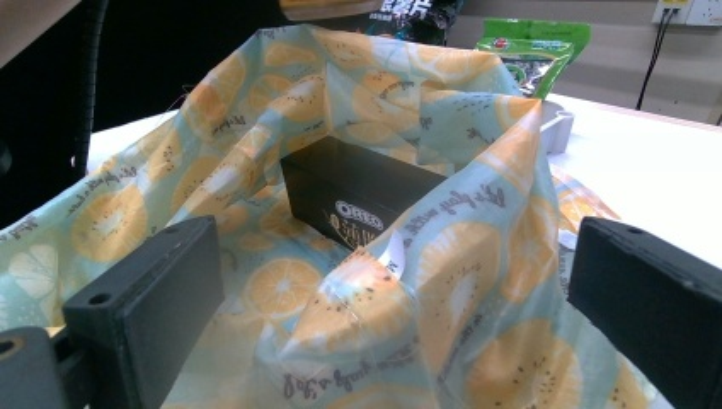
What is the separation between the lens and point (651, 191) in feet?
0.955

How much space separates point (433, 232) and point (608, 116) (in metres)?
0.423

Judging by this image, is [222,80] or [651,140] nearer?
[222,80]

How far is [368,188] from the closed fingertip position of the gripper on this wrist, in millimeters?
106

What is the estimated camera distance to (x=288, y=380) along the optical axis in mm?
79

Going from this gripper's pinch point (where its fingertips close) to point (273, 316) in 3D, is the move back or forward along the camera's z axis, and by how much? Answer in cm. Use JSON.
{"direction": "forward", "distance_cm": 10.5}

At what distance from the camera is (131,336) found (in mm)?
57

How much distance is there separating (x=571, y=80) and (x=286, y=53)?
4.828 ft

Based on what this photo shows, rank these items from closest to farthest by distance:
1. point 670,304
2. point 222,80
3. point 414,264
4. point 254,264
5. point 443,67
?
1. point 670,304
2. point 414,264
3. point 443,67
4. point 222,80
5. point 254,264

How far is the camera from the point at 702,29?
1073 mm

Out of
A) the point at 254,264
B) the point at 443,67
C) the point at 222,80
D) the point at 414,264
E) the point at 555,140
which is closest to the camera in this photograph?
the point at 414,264

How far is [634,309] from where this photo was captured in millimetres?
73

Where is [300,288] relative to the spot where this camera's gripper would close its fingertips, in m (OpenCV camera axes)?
(-0.046, 0.046, 0.116)

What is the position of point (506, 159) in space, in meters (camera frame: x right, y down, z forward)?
(0.042, -0.013, 0.106)

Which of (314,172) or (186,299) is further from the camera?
(314,172)

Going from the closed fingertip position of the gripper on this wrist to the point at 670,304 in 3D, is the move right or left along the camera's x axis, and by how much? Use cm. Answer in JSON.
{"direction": "right", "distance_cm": 4.7}

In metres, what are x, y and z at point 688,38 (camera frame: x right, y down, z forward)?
(0.978, -0.494, 1.097)

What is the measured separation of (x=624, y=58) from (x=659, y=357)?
1502mm

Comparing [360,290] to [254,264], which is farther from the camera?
[254,264]

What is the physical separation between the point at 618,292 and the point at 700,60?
4.858ft

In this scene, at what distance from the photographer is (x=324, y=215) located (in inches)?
10.09

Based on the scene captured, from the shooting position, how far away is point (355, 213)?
0.753ft

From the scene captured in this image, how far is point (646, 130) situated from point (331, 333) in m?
0.438

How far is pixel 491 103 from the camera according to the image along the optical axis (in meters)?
0.146

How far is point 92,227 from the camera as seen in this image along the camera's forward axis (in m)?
0.212

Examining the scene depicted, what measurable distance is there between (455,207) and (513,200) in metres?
0.020

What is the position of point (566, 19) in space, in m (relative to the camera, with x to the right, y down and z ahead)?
(0.726, -0.652, 1.297)
